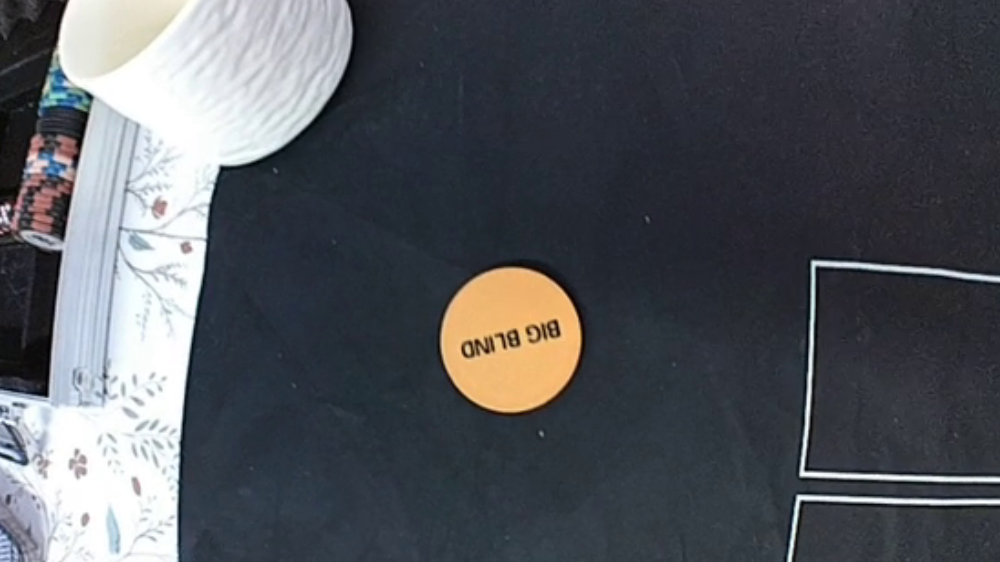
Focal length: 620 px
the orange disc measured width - 4.8 cm.
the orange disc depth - 21.0 cm.
